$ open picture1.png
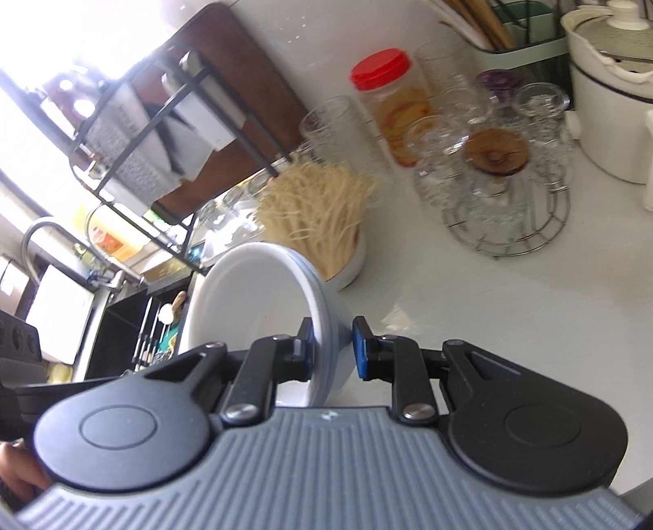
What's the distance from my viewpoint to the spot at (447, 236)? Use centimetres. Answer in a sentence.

The image puts the spot at (447, 236) at a depth of 35.3 cm.

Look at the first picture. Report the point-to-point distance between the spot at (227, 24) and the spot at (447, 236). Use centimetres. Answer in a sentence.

The real-world distance between the spot at (227, 24) and the spot at (447, 236) is approximately 43.2 cm.

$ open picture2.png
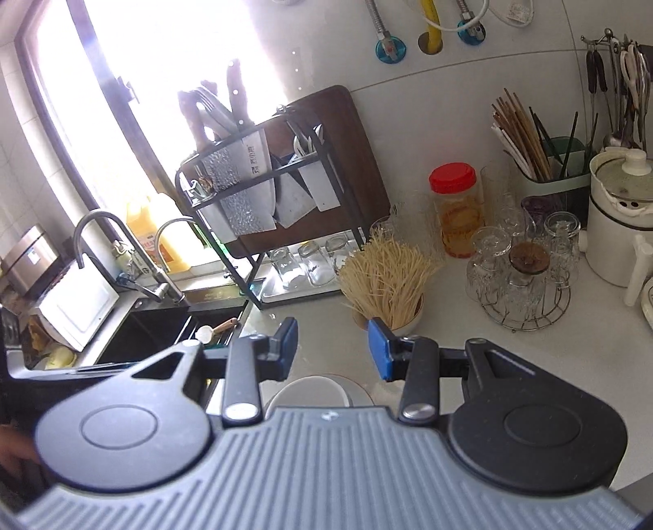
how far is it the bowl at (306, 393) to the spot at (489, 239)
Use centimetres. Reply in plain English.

Straight-line distance, the bowl at (306, 393) to the spot at (489, 239): 33.7 cm.

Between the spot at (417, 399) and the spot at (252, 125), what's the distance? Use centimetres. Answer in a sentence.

Measured in 3D, the distance from the spot at (417, 399) to the spot at (252, 125) is 46.2 cm.

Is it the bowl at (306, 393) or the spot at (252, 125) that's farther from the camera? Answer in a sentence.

Given the bowl at (306, 393) and the spot at (252, 125), the farther one from the lens is the spot at (252, 125).

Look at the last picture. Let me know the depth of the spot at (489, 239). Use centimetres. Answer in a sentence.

The estimated depth of the spot at (489, 239) from the camera is 39.3 cm.

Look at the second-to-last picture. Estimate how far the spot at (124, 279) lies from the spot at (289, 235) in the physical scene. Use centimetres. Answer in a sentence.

As the crow flies, the spot at (289, 235) to the spot at (124, 279) is 68.7 cm.

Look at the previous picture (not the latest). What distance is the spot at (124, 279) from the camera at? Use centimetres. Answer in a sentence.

Measured from the camera, the spot at (124, 279) is 74.4 cm away.

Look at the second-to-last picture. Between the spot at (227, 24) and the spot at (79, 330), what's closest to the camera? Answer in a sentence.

Depth-wise, of the spot at (227, 24) and the spot at (79, 330), the nearer is the spot at (227, 24).

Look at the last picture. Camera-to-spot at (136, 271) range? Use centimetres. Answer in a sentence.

Along the camera's viewing axis, the spot at (136, 271) is 107.8 cm out.

